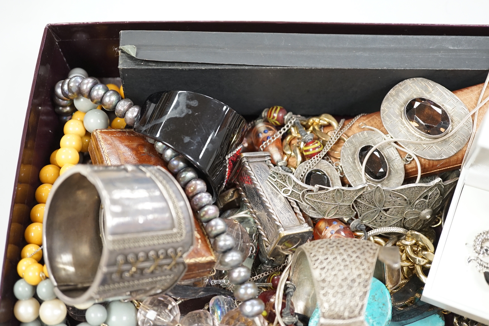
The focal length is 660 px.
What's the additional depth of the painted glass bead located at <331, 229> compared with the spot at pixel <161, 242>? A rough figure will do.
71 millimeters
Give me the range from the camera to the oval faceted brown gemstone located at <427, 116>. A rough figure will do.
352 millimeters
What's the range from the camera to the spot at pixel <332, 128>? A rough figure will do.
381 millimeters
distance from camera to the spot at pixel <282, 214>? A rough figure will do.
338 millimeters
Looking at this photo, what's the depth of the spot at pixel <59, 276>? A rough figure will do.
298 millimeters
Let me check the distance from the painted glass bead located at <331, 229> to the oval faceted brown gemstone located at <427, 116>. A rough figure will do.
79 millimeters
